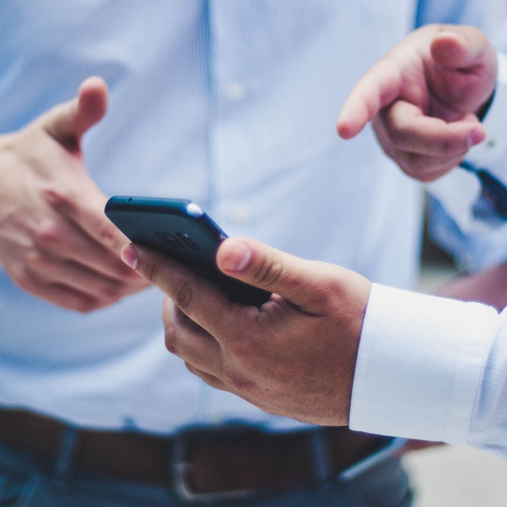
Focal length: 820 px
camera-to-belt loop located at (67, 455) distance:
62.5 cm.
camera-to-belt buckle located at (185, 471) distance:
61.5 cm.
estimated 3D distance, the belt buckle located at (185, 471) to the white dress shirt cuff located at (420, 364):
23.7 cm.
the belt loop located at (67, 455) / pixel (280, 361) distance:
25.7 cm.
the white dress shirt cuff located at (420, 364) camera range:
45.6 cm.
